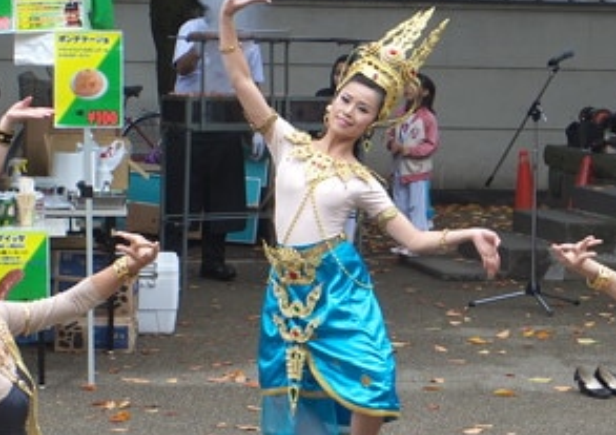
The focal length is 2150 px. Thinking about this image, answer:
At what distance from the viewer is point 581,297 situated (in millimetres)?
13313

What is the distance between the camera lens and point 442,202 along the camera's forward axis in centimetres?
1987

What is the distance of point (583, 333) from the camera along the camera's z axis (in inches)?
474

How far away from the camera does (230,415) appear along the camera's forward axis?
9.68m

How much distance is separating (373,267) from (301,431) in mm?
7475

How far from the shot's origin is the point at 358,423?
7574 mm

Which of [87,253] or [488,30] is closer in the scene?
[87,253]

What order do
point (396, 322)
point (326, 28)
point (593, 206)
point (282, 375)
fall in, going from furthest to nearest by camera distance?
point (326, 28) → point (593, 206) → point (396, 322) → point (282, 375)

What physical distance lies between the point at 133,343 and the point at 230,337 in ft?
2.24

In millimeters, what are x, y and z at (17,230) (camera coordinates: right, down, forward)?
(-1310, 57, 9717)

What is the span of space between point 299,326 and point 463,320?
505 centimetres

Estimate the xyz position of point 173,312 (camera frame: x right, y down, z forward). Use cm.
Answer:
(-74, 52, 1187)

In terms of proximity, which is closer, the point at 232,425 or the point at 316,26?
the point at 232,425

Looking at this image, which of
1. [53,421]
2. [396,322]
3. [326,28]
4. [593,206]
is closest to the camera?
[53,421]

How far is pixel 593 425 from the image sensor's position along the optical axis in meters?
9.56

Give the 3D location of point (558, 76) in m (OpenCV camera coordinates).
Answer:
(2.35, -1.32, 20.20)

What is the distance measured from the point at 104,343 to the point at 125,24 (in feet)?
29.5

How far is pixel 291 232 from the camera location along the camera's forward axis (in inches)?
299

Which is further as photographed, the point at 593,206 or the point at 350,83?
the point at 593,206

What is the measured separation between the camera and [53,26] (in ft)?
34.9

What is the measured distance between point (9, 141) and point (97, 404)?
9.35 feet

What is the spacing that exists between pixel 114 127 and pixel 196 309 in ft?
8.76

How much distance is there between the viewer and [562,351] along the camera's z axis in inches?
451
